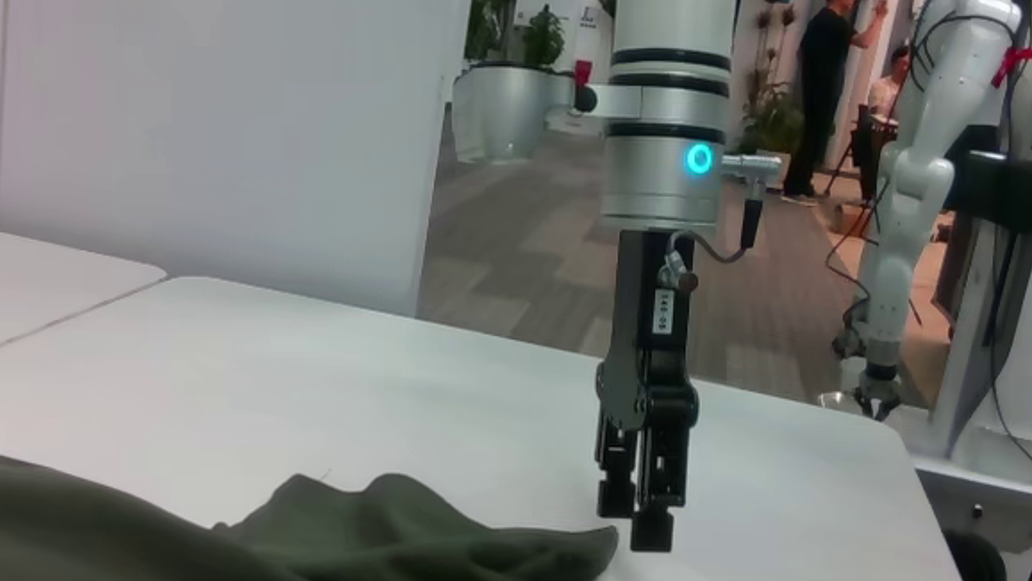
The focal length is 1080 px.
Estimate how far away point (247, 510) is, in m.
0.53
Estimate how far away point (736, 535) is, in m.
0.58
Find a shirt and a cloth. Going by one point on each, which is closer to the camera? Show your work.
Shirt: at (823, 49), depth ≈ 508.3 cm
Cloth: at (70, 578), depth ≈ 44.4 cm
Depths: 44.4 < 508.3
Closer to the camera: cloth
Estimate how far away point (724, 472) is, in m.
0.66
